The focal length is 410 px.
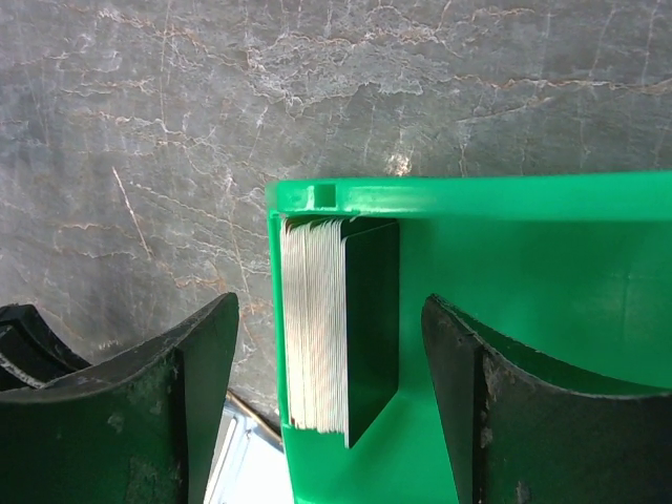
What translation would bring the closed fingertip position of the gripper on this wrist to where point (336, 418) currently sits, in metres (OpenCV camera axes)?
(0.003, 0.048, 0.013)

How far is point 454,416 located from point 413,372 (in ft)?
0.307

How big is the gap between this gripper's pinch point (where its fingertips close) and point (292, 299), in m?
0.017

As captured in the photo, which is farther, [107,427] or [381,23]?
[381,23]

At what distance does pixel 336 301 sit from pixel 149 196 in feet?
0.583

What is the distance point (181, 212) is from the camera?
0.846 feet

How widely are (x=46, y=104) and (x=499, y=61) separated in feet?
1.021

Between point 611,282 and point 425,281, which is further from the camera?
point 425,281

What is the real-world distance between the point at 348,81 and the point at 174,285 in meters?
0.171

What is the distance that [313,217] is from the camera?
15.4 cm

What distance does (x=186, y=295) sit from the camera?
26.9 cm

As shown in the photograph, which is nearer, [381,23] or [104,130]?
[381,23]

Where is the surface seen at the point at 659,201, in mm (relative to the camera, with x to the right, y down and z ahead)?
(69, -11, 86)

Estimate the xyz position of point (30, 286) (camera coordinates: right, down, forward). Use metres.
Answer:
(-0.265, 0.028, 0.356)

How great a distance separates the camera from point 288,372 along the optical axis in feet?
0.548

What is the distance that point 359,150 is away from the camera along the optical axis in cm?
19.7

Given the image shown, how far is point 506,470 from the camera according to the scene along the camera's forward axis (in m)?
0.079

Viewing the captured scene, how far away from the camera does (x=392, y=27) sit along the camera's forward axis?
0.180 metres

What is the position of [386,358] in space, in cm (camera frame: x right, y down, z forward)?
(2.4, 4.9, 19.1)

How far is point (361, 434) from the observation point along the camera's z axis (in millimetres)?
171

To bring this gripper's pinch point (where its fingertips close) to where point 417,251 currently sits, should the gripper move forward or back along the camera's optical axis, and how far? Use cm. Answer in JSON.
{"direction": "forward", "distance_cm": 4.3}

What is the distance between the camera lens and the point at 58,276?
0.334 m

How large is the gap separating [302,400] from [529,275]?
0.353 feet

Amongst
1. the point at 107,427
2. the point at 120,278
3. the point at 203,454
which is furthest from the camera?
the point at 120,278

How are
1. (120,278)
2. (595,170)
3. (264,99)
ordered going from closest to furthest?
(595,170) → (264,99) → (120,278)

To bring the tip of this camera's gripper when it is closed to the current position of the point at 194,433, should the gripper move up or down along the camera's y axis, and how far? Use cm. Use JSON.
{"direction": "down", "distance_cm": 2.8}

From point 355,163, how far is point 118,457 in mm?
160
